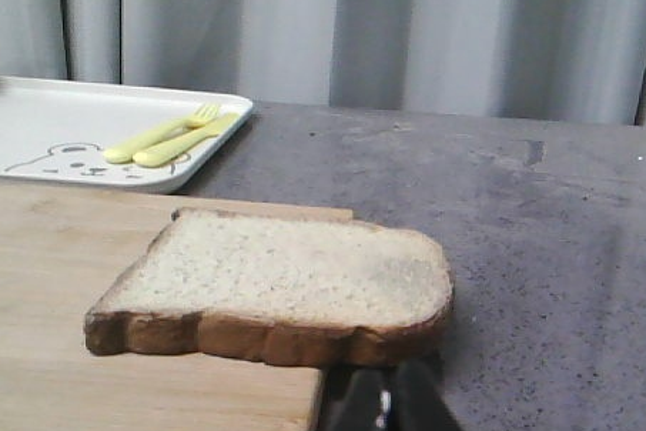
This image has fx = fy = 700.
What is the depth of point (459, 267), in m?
0.40
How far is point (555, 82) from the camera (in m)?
0.75
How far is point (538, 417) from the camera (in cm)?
27.5
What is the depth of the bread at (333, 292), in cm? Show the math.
Physical span ≈ 13.7 cm
Edge pixels: (115, 280), (451, 299)
Span in pixels = √((451 − 115)² + (299 − 280)²) = 337 px
Depth = focal length × physical span / span in pixels = 700 × 13.7 / 337 = 28.5 cm
